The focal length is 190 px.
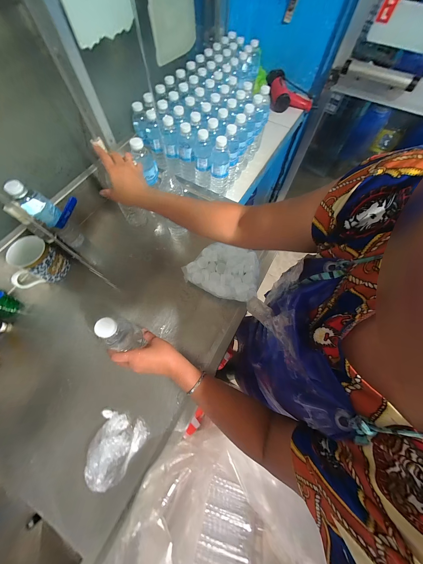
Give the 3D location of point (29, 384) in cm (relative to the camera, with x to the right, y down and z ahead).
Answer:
(-50.6, 28.3, 52.9)

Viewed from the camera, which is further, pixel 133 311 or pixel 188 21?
pixel 188 21

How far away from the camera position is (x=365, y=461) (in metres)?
0.16

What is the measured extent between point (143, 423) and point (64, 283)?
460 millimetres

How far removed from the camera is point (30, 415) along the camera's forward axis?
50.5 cm

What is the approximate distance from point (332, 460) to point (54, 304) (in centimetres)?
71.8

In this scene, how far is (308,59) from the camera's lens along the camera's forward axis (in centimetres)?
91.8

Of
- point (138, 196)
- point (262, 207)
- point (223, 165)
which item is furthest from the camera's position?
point (223, 165)

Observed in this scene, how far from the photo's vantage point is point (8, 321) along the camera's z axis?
508 mm

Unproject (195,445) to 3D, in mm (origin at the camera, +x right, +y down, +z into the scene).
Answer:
(-34, 336, 392)

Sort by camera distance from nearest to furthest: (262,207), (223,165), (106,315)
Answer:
1. (262,207)
2. (106,315)
3. (223,165)

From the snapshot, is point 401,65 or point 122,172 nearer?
point 122,172

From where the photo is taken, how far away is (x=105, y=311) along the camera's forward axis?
0.51 meters

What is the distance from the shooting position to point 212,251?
0.55 metres

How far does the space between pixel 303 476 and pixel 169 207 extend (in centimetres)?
46.7

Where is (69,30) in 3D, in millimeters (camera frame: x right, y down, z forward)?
(-318, -564, 427)

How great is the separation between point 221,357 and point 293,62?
1.39 m

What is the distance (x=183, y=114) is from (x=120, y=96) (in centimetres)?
19.1

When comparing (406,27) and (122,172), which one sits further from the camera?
(406,27)

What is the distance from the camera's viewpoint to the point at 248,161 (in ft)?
2.65

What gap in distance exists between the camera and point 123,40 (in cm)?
52.3

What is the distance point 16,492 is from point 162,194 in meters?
0.71

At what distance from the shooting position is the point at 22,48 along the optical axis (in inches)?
20.67
